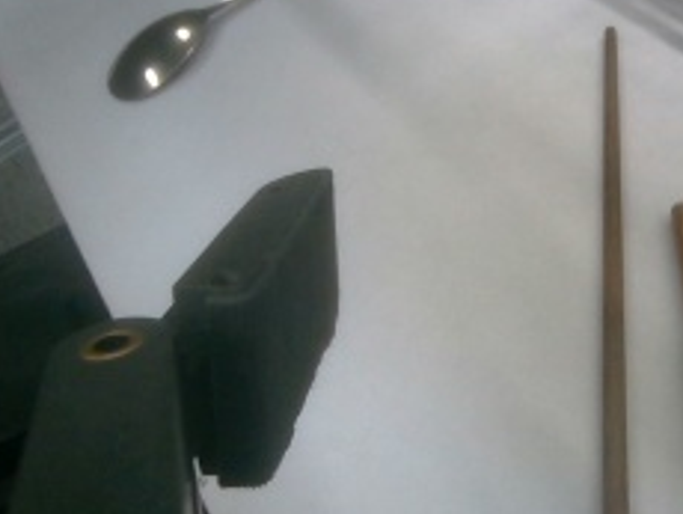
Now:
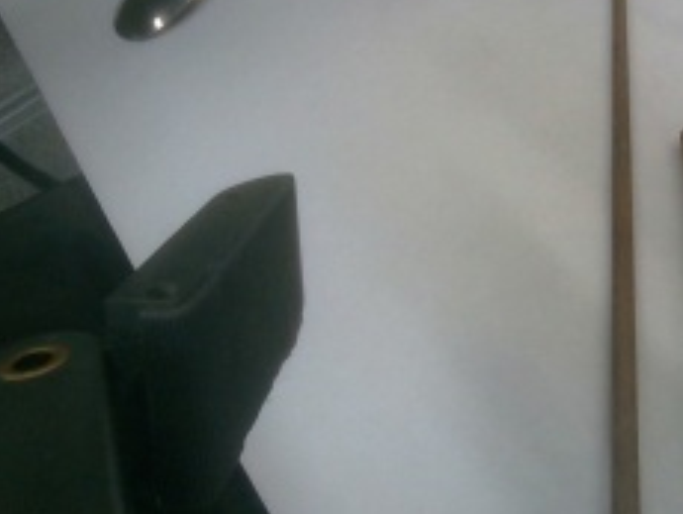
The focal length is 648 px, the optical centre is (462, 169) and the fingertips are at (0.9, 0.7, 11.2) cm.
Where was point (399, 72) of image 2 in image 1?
[391, 138]
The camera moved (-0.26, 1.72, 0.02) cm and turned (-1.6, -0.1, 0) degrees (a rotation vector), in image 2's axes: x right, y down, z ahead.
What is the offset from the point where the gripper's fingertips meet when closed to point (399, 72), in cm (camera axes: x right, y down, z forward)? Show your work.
Same point in image 1: (391, 138)
Lens distortion: small
With the camera's turn undone = (391, 138) rotated by (1.6, 0.1, 0) degrees = (392, 120)
Shift in y = 120 - 72 = 48 px
Pixels from centre = 120 - 169 = -49 px
Depth = (focal length · move down - pixels from centre · move ahead) / shift = (648 · 1.72 - (-49) · 0.02) / 48 = (1114.56 - (-0.98)) / 48 = 1115.54 / 48 = 23.2 cm
Right of the camera = (x - centre x) · depth / focal length = (399 - 462) · 23.2 / 648 = -2.3 cm
Down from the camera = (y - centre y) · depth / focal length = (72 - 169) · 23.2 / 648 = -3.5 cm
From the fingertips = (right, down, depth) - fingertips = (-2.3, -3.5, 23.2) - (0.9, 0.7, 11.2) = (-3.2, -4.2, 12.0) cm
Would the fingertips close on that exact spot? no
